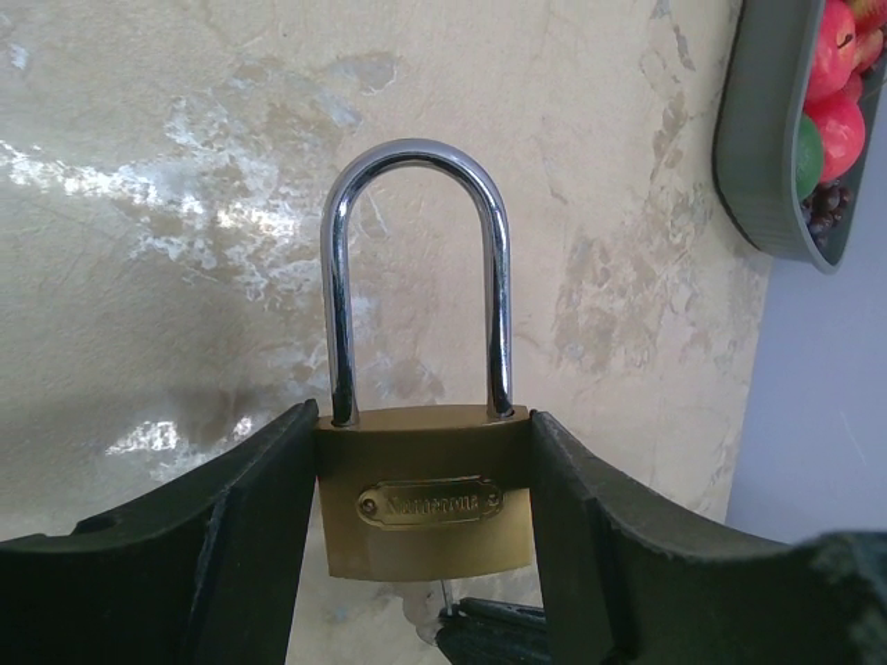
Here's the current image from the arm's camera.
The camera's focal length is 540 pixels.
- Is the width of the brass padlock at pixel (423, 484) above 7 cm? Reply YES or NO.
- NO.
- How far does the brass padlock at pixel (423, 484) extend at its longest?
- Approx. 11.3 cm.
